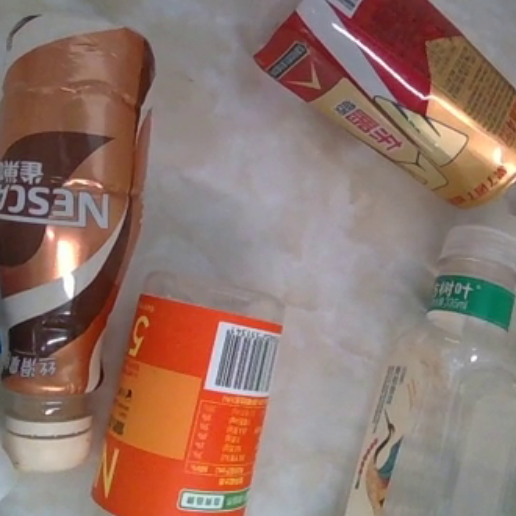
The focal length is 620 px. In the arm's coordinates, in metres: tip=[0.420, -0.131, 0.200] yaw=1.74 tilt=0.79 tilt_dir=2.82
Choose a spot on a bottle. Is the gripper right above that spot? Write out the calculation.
Bottle: pixel (172, 485)
Where the gripper would land: (99, 382)
Offset right in the image ≈ 0.022 m
Offset up in the image ≈ -0.033 m
Image right, in the arm's axes = (cos(yaw), sin(yaw)) = (cos(1.74), sin(1.74)) = (-0.168, 0.986)
Image up, in the arm's axes = (-sin(yaw), cos(yaw)) = (-0.986, -0.168)
Move = offset right * image right + offset up * image up = 0.022 * (-0.168, 0.986) + (-0.033) * (-0.986, -0.168) = (0.029, 0.027) m
Target = tip + move = (0.420, -0.131) + (0.029, 0.027) = (0.449, -0.104) m
Distance to move = sqrt(0.029^2 + 0.027^2) = 0.040 m
Lined up (within 0.02 m)? 0.040 >= 0.02, so no
